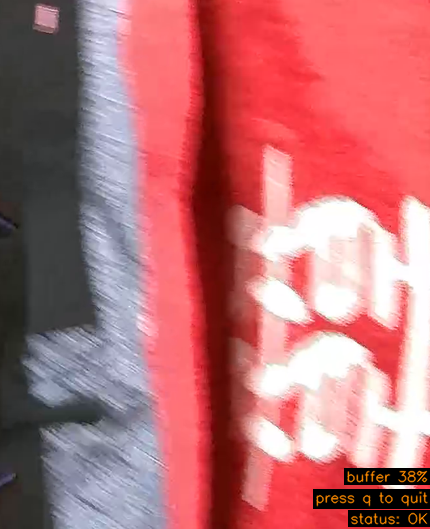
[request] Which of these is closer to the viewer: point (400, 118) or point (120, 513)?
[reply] Point (400, 118)
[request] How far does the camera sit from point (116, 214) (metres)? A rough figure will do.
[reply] 0.26 metres
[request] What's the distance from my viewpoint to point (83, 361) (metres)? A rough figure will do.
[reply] 0.23 metres
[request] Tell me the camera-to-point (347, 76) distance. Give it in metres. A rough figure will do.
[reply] 0.20 metres
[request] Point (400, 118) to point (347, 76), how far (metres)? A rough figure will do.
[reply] 0.04 metres
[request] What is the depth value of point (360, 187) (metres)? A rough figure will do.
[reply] 0.20 metres
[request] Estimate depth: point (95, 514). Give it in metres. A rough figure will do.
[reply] 0.21 metres
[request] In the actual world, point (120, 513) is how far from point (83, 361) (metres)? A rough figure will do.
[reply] 0.10 metres
